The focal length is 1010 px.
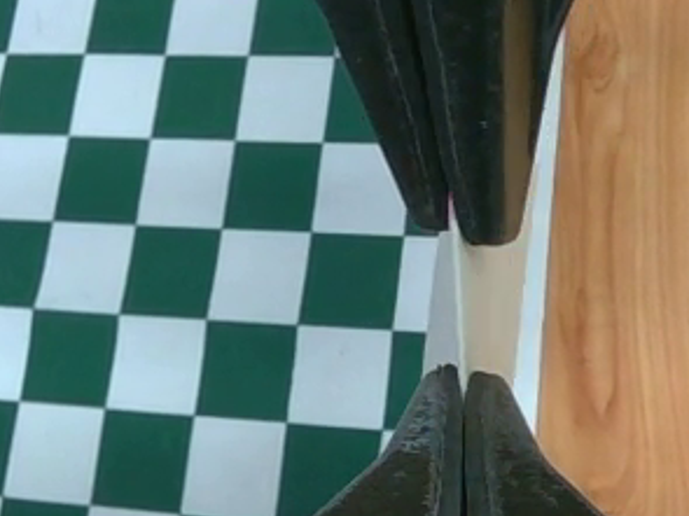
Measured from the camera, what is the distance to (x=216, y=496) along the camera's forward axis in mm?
386

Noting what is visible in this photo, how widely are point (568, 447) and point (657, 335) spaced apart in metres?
0.052

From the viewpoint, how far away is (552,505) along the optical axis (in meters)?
0.093

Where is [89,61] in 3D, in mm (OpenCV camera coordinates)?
(-106, -83, 448)

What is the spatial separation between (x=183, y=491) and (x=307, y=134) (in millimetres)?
147

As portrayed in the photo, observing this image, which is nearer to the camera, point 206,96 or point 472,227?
point 472,227

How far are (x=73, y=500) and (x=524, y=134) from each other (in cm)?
32.0

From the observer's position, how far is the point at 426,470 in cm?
10.3

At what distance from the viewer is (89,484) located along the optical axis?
0.401 meters

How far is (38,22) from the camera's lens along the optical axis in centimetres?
46.0

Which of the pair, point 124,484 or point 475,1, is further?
point 124,484

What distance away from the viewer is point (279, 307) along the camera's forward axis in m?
0.397

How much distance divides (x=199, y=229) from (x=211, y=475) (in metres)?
0.097

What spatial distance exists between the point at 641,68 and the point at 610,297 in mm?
91

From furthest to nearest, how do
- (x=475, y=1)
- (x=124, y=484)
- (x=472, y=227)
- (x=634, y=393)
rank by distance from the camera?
(x=124, y=484), (x=634, y=393), (x=472, y=227), (x=475, y=1)

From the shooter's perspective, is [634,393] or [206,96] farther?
[206,96]

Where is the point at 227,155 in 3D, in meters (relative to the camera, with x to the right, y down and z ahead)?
(-0.045, -0.041, 0.419)

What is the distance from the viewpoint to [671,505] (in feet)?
1.114

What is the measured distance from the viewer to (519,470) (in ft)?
0.337

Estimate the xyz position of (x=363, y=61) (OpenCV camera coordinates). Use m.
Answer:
(0.003, -0.023, 0.118)

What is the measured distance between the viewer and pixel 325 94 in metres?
0.414

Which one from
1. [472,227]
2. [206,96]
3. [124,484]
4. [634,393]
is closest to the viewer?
[472,227]

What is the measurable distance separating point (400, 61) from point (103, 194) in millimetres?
330
